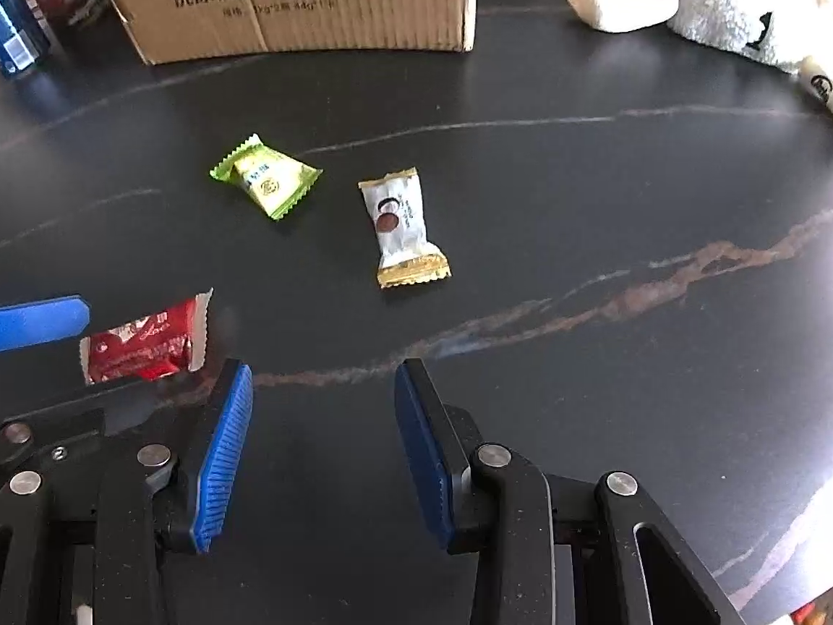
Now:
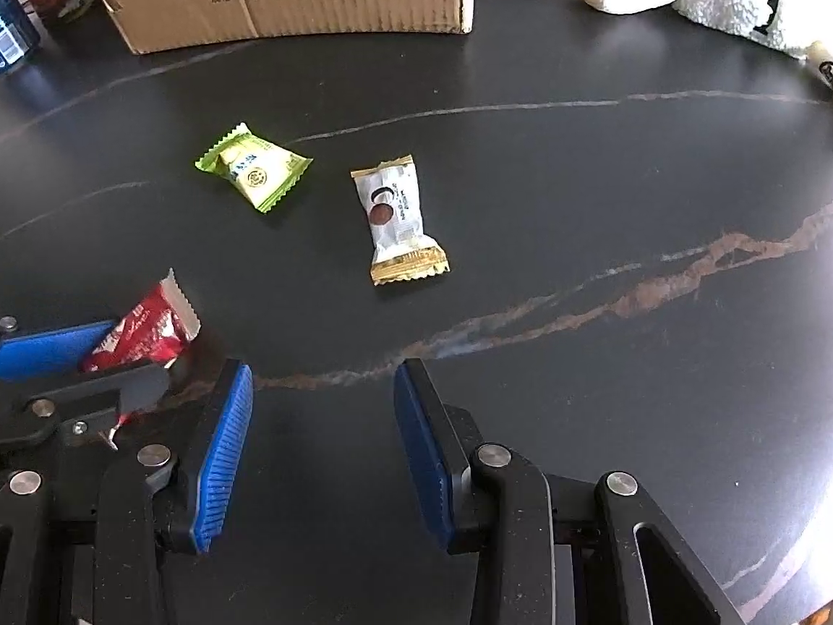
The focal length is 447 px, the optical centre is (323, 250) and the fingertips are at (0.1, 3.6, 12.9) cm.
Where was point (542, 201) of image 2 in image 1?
[538, 212]
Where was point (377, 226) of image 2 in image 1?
[384, 234]
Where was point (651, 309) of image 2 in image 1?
[638, 313]
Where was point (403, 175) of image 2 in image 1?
[407, 186]
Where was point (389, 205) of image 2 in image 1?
[394, 214]
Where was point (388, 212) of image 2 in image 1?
[394, 220]
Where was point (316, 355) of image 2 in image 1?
[324, 354]
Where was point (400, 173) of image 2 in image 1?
[405, 184]
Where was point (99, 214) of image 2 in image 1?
[110, 220]
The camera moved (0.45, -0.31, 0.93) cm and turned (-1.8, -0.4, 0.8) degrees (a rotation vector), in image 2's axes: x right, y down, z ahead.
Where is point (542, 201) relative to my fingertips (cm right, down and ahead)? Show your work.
Match in image 1: (538, 212)
Lens distortion: too large to triangulate
Depth by eye ≈ 16.0 cm
Right of the camera ≈ 8.6 cm
Down from the camera ≈ -1.9 cm
Offset = (right, down, depth) - fingertips = (8.6, -1.9, 16.0) - (0.1, 3.6, 12.9) = (8.5, -5.5, 3.1) cm
Would closing now pinch that exact spot? no
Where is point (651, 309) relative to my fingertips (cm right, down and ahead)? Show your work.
Match in image 1: (638, 313)
Lens distortion: too large to triangulate
Depth by eye ≈ 12.8 cm
Right of the camera ≈ 11.8 cm
Down from the camera ≈ 2.1 cm
Offset = (right, down, depth) - fingertips = (11.8, 2.1, 12.8) - (0.1, 3.6, 12.9) = (11.7, -1.5, -0.1) cm
Would closing now pinch that exact spot? no
